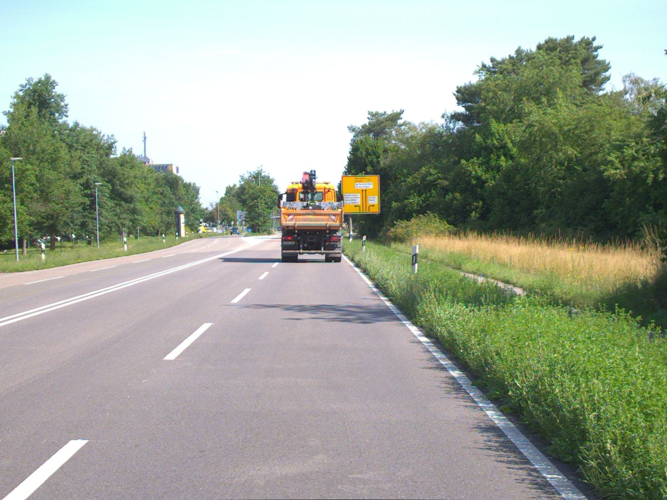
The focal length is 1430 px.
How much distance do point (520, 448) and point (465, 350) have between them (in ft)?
21.7

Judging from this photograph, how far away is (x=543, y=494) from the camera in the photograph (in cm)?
811

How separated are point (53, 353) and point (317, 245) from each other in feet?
135

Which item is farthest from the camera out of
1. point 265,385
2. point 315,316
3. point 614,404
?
point 315,316

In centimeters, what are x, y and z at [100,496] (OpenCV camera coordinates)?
(-131, 138, 804)

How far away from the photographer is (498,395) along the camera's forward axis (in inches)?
499

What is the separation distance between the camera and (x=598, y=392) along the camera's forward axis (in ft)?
30.0

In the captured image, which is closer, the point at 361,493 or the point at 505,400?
the point at 361,493

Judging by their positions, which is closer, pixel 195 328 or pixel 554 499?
pixel 554 499

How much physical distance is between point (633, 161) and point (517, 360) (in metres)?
67.5

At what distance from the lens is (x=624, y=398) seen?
8661 millimetres

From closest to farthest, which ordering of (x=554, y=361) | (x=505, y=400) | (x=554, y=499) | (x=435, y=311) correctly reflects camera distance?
(x=554, y=499), (x=554, y=361), (x=505, y=400), (x=435, y=311)

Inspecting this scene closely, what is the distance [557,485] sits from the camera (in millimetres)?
8427

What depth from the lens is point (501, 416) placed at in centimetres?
1146

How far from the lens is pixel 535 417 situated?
433 inches

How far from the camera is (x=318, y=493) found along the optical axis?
8161 millimetres

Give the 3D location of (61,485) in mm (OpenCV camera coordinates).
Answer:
(-1602, 1376, 8409)

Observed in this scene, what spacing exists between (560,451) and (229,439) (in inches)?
92.5

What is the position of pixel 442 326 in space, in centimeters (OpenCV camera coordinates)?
(152, 105, 1994)

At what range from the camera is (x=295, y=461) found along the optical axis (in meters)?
9.39

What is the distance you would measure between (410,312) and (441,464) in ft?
51.7

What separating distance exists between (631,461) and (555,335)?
528 centimetres

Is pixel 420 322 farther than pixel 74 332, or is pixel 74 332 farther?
pixel 420 322
